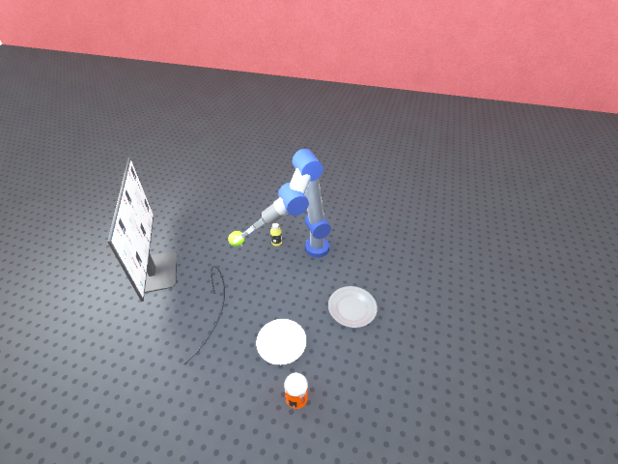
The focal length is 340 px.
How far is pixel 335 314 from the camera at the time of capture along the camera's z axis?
1.383 meters

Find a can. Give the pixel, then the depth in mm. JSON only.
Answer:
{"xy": [295, 391], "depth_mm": 1070}

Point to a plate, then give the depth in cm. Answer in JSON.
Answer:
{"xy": [352, 306], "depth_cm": 142.1}

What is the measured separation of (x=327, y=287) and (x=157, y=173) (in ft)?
4.437

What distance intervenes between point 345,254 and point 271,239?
0.361m

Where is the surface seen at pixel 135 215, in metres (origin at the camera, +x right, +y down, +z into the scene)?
(-0.693, -0.068, 1.377)

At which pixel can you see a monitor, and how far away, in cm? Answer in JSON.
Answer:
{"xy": [137, 239], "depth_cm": 134.9}

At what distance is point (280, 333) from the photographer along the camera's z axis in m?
1.331

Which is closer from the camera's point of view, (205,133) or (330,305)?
(330,305)

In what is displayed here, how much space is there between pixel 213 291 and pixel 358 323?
625 millimetres

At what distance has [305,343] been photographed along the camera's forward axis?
1.283 m

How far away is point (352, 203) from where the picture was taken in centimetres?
192.4

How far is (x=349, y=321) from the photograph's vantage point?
1366 millimetres

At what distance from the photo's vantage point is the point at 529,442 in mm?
1064

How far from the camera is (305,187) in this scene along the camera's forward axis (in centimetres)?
129.5

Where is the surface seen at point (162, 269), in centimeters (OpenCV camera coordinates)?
(-66.4, 16.9, 156.3)

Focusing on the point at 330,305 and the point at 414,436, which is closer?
the point at 414,436

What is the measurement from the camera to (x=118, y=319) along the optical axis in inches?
54.48

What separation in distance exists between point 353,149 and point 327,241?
3.119 feet

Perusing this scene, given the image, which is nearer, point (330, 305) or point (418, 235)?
point (330, 305)
